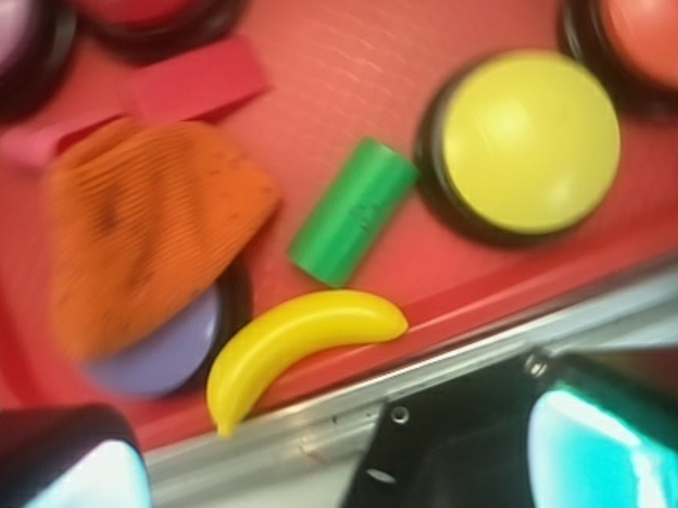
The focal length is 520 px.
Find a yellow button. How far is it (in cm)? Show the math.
Pixel: (530, 128)
Edges: (530, 52), (530, 234)
Span in pixels = 234 - 52 = 182 px
Actual span ~ 7.1 cm
Distance = focal length * actual span / span in pixels = 520 * 7.1 / 182 = 20.3 cm
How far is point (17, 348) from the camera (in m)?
0.24
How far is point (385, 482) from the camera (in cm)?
21.2
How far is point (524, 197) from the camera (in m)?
0.20
